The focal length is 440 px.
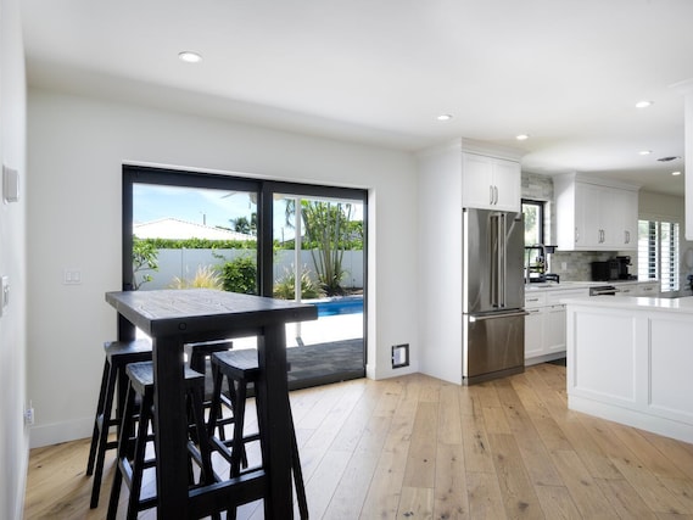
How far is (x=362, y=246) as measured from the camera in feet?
15.5

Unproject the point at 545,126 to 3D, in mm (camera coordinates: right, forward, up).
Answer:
(1794, 3901, 1208)

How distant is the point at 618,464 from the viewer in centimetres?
262

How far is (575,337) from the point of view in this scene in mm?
3557

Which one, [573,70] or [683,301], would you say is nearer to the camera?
[573,70]

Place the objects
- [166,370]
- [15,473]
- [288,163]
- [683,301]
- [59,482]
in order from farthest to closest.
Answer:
[288,163] > [683,301] > [59,482] > [15,473] > [166,370]

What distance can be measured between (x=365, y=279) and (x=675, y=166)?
4358 mm

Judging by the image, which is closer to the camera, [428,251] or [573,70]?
[573,70]

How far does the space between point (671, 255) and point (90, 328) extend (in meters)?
9.32

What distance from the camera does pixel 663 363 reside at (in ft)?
9.85

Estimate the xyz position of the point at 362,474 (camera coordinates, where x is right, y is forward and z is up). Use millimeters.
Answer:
(96, 2594, -1266)

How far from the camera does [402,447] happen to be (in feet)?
9.67

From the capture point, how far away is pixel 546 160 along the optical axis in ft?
17.3

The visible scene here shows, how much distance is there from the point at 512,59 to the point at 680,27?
833 millimetres

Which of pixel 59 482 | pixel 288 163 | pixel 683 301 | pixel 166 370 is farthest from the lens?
pixel 288 163

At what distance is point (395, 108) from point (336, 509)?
2.81 meters

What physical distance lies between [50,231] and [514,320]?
4248mm

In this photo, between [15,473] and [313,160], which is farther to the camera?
[313,160]

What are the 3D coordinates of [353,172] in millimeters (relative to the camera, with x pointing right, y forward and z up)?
(78, 4461, 889)

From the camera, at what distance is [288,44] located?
248cm

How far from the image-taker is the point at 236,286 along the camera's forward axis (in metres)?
3.96

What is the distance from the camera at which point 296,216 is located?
14.1 feet

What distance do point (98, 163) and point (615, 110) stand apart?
4.00 metres
